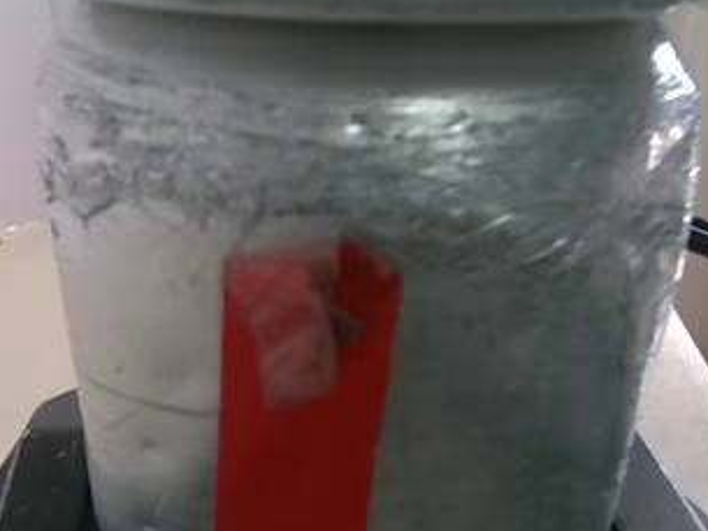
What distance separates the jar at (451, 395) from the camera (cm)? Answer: ~5.8cm
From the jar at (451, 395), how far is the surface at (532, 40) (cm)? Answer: ~2.2cm
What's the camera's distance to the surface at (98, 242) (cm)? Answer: ~5.9cm
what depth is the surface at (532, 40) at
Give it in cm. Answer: ~5.7cm
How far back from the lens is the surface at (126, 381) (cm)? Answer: ~5.9cm
